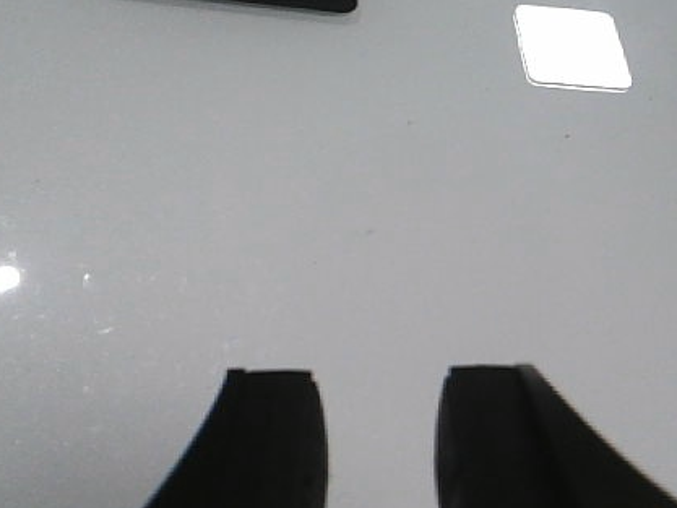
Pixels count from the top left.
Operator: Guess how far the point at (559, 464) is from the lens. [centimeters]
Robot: 8.7 cm
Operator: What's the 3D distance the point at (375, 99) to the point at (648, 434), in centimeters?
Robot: 23.7 cm
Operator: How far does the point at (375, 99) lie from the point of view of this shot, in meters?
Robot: 0.476 m
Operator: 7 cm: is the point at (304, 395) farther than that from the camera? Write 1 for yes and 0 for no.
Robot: 1
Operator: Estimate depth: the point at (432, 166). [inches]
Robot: 17.8 in
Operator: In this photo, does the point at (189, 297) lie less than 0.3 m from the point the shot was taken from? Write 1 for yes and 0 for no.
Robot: 0
